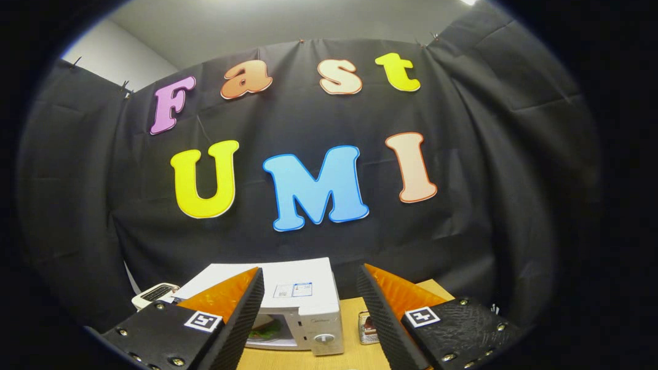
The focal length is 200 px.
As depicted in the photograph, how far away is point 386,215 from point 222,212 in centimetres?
59.6

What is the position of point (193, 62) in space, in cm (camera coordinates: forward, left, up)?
(133.8, 141.2, 155.1)

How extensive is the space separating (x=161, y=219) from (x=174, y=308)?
0.81 metres

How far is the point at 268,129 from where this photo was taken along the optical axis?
673 millimetres

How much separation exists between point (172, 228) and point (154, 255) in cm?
19.9

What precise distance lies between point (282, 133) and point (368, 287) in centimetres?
66.0

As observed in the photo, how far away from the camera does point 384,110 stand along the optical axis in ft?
2.39

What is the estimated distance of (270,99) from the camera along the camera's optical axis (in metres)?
0.68

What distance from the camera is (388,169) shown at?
716 mm

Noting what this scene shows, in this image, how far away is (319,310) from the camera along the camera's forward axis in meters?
0.30

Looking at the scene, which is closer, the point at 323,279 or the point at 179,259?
the point at 323,279

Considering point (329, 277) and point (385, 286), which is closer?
point (385, 286)

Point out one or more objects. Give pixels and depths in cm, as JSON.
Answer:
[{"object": "microwave", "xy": [305, 305], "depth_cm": 31.7}]

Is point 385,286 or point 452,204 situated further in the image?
point 452,204

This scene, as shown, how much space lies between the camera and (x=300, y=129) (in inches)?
27.00

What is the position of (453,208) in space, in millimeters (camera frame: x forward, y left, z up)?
(694, -522, -104)

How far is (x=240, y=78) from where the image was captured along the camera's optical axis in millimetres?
660

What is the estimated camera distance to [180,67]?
4.360ft
